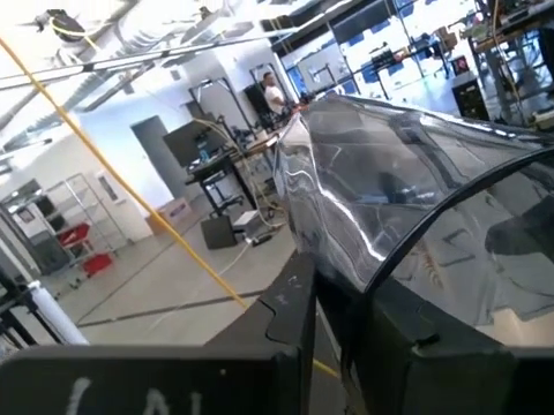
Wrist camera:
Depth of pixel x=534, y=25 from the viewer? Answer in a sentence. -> In this image, the depth of pixel x=534, y=25 is roughly 283cm.
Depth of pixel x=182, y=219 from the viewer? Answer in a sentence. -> In this image, the depth of pixel x=182, y=219 is roughly 577cm.
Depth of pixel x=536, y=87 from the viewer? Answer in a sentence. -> In this image, the depth of pixel x=536, y=87 is roughly 325cm.
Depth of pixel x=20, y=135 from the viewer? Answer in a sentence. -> In this image, the depth of pixel x=20, y=135 is roughly 528cm.
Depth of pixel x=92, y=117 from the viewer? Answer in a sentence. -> In this image, the depth of pixel x=92, y=117 is roughly 539cm.
